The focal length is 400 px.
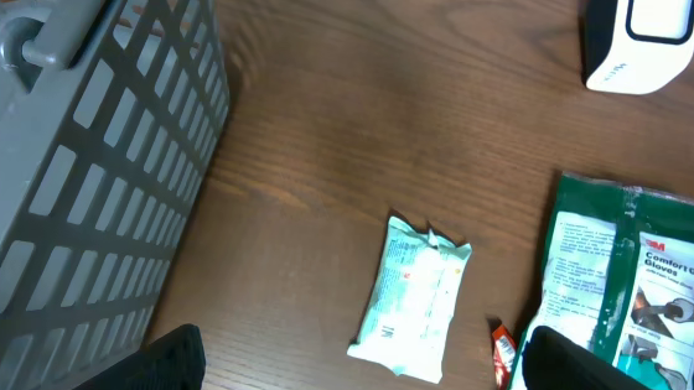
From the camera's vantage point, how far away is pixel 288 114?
1.358 ft

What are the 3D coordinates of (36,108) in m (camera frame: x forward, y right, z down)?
(0.136, -0.102, -0.029)

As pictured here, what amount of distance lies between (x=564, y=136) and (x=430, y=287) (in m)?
0.229

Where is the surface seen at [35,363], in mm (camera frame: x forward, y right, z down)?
(173, -133, 72)

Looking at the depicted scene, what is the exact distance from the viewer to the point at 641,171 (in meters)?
0.428

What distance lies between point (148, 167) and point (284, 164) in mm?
185

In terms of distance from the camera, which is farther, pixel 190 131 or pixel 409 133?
pixel 409 133

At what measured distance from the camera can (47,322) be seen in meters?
0.173

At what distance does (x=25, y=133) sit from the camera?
134mm

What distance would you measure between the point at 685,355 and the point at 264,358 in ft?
1.161

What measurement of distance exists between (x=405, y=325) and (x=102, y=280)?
24.3 centimetres

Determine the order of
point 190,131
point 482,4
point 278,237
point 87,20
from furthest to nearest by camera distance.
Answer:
point 482,4, point 278,237, point 190,131, point 87,20

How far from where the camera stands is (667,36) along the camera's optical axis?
0.388 m

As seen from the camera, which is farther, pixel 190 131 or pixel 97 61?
pixel 190 131

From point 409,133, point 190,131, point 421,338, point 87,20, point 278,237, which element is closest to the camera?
point 87,20

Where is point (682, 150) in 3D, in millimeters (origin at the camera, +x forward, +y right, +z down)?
(437, 379, -50)

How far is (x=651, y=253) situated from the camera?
13.17 inches

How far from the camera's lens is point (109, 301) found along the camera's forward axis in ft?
0.749

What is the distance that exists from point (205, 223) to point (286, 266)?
0.088 m

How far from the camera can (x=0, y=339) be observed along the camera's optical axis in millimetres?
147

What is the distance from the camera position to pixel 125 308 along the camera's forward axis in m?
0.256

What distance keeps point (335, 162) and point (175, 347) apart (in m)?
0.326

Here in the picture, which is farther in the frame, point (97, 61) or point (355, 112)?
point (355, 112)
